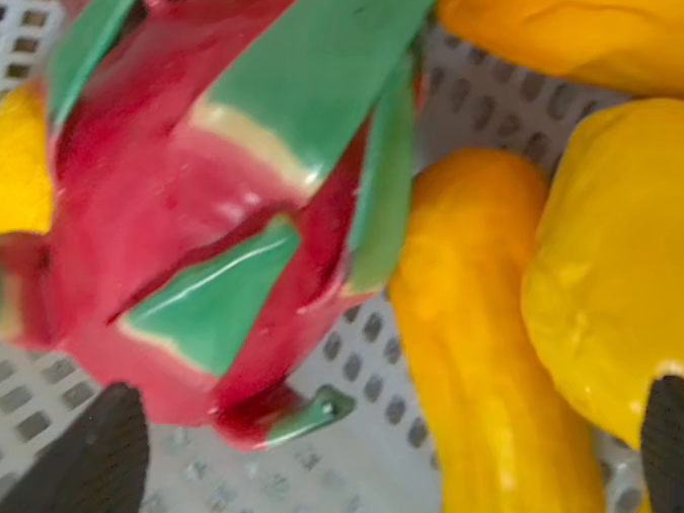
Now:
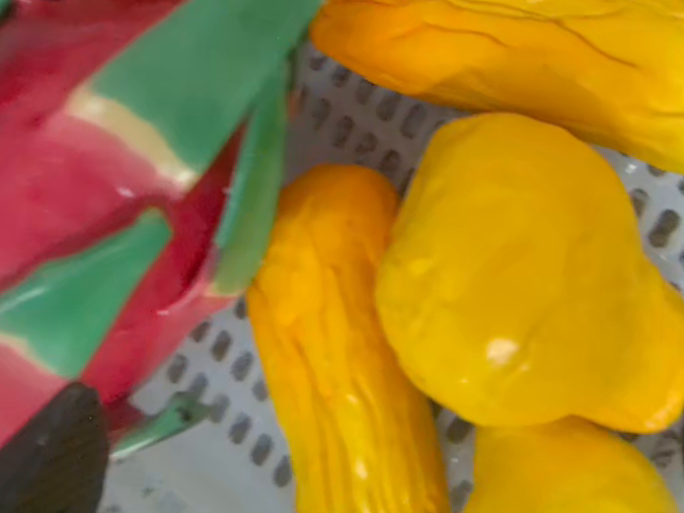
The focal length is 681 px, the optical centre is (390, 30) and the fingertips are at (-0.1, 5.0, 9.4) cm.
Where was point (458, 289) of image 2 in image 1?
[619, 299]
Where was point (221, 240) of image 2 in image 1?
[353, 242]
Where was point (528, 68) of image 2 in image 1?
out of view
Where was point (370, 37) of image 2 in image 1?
[503, 17]
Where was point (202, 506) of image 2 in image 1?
[362, 482]
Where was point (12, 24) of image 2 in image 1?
[144, 28]
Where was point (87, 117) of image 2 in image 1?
[209, 126]
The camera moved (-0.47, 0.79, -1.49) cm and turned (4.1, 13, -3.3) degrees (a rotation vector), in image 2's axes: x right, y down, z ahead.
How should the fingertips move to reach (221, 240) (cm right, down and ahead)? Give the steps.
Match in image 1: (353, 242)
Lens distortion: small
Corrected for the turn = (353, 242) rotated by (-4.1, -13, 3.3) degrees = (175, 300)
Parallax in y = 300 - 240 = 60 px
Pixels from centre = 300 - 30 = 270 px
Depth = (focal length × move down - pixels from centre × move ahead) / parallax = (681 × 0.79 - 270 × (-1.49)) / 60 = (537.99 - (-402.3)) / 60 = 940.29 / 60 = 15.7 cm
Right of the camera ≈ -3.9 cm
Down from the camera ≈ 4.5 cm
From the fingertips = (right, down, depth) - fingertips = (-3.9, 4.5, 15.7) - (-0.1, 5.0, 9.4) = (-3.8, -0.5, 6.3) cm
Would closing now pinch that exact spot? no
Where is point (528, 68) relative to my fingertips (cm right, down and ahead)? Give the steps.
Match in image 1: out of view, so can't triangulate
Depth ≈ 16.7 cm
Right of the camera = (x - centre x) × depth / focal length = (528 - 390) × 16.7 / 681 = 3.4 cm
Down from the camera = (y - centre y) × depth / focal length = (68 - 30) × 16.7 / 681 = 0.9 cm
From the fingertips = (right, down, depth) - fingertips = (3.4, 0.9, 16.7) - (-0.1, 5.0, 9.4) = (3.5, -4.1, 7.3) cm
Would closing now pinch that exact spot? no
